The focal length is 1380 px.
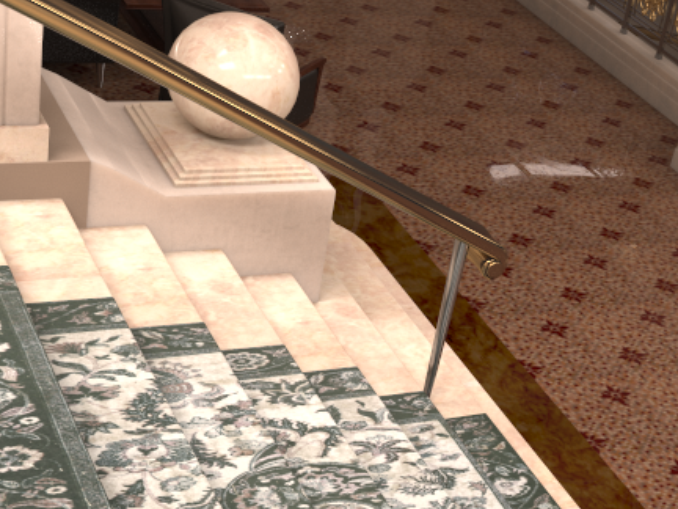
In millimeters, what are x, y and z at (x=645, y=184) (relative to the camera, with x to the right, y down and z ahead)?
(1783, -410, 7933)

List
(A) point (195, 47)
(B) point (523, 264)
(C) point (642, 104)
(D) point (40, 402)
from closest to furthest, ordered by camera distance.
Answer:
1. (D) point (40, 402)
2. (A) point (195, 47)
3. (B) point (523, 264)
4. (C) point (642, 104)

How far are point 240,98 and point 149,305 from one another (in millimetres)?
770

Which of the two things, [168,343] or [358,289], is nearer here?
[168,343]

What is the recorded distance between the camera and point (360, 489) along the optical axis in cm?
417

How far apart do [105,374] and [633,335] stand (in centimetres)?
308

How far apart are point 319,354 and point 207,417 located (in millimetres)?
914

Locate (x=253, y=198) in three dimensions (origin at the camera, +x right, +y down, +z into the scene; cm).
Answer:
(-31, -21, 527)

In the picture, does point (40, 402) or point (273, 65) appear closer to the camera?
point (40, 402)

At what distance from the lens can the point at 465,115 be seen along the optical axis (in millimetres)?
8400

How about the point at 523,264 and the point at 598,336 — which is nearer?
the point at 598,336

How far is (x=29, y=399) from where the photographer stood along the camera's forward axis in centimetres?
369

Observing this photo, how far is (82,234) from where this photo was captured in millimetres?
5023

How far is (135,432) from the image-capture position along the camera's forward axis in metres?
3.86

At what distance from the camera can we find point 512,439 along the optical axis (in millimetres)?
5509

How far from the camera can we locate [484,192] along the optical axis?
7.49 m

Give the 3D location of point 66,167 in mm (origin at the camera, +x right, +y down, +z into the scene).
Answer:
(-922, -294, 4914)

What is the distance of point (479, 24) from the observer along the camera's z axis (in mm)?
9917

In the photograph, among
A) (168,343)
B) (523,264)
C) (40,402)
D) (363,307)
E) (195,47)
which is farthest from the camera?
(523,264)

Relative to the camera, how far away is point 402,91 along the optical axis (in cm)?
857

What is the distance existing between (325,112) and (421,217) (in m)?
3.39

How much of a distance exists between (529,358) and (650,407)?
0.58 m

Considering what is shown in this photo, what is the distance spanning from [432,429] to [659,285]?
233 cm
